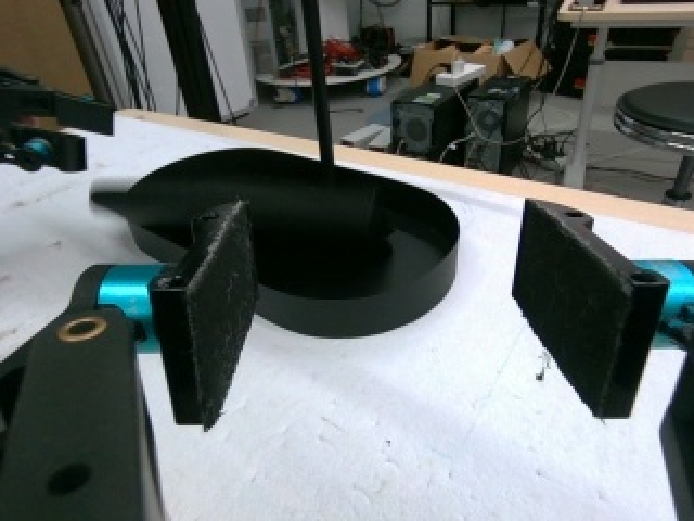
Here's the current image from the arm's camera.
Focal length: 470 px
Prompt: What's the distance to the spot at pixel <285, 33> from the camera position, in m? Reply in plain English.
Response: About 3.06 metres from the camera.

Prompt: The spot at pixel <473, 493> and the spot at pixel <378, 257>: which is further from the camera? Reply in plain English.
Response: The more distant is the spot at pixel <378, 257>.

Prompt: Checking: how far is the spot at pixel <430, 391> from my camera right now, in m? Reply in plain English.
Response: The spot at pixel <430, 391> sits about 0.24 metres away.

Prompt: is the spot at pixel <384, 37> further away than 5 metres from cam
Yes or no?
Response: no

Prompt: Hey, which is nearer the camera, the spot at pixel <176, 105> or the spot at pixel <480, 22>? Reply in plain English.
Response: That's the spot at pixel <176, 105>.

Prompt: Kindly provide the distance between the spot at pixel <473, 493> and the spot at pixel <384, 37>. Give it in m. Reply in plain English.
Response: Roughly 3.48 metres.

